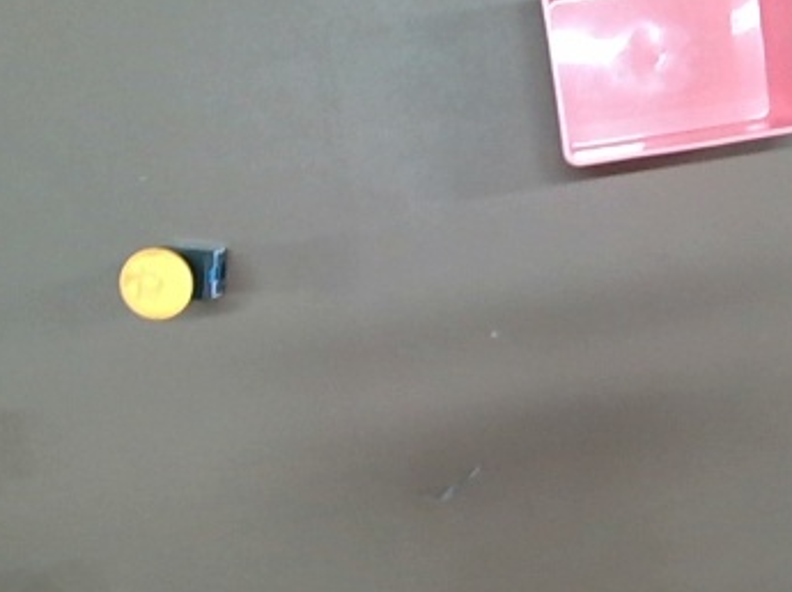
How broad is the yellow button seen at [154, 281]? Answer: A grasp on the yellow button seen at [154, 281] requires a jaw opening of about 39 mm.
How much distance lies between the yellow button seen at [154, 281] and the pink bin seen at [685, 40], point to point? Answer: Measured in 3D, the distance from the yellow button seen at [154, 281] to the pink bin seen at [685, 40] is 337 mm.
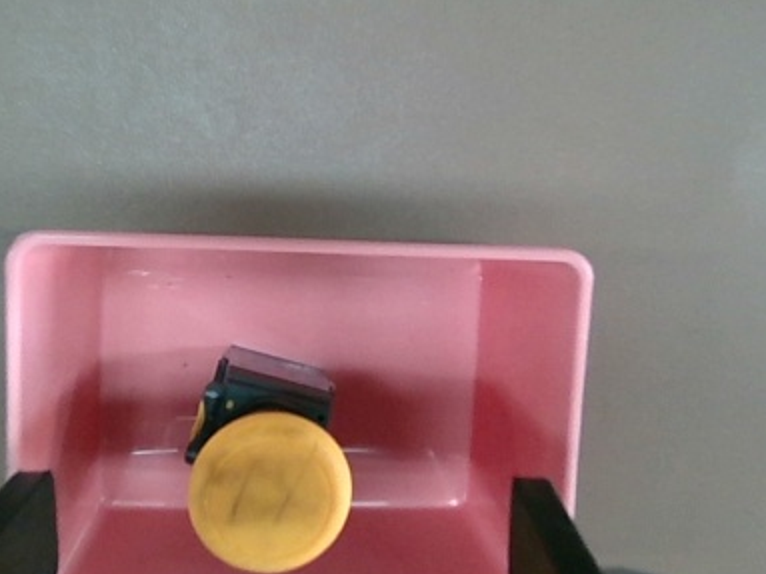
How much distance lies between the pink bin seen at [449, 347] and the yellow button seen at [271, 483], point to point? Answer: Measured in 3D, the distance from the pink bin seen at [449, 347] to the yellow button seen at [271, 483] is 102 mm.
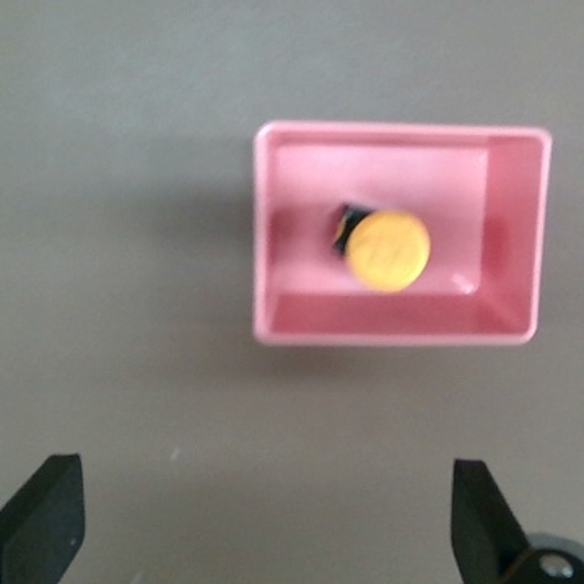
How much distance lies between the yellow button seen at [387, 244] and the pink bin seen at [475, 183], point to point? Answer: Measured in 3D, the distance from the yellow button seen at [387, 244] to the pink bin seen at [475, 183] is 107 mm.
